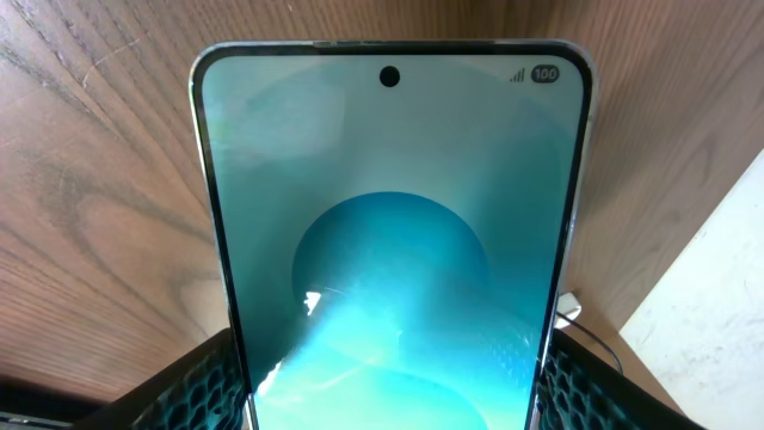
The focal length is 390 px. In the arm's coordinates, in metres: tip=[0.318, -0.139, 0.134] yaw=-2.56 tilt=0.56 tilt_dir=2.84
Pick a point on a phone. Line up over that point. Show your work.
Phone: pixel (390, 151)
Spot straight below the gripper: (381, 352)
Gap right in the picture ≈ 0.007 m
Gap up in the picture ≈ 0.048 m
Picture right, in the arm's axes = (cos(yaw), sin(yaw)) = (cos(-2.56), sin(-2.56)) = (-0.836, -0.549)
Picture up, in the arm's axes = (-sin(yaw), cos(yaw)) = (0.549, -0.836)
Move = gap right × picture right + gap up × picture up = 0.007 × (-0.836, -0.549) + 0.048 × (0.549, -0.836) = (0.021, -0.044) m
Target = tip + move = (0.318, -0.139) + (0.021, -0.044) = (0.339, -0.183) m
Length of the move = √(0.021² + (-0.044)²) = 0.049 m
Lined up before moving (within 0.02 m)? 0.049 ≥ 0.02, so no
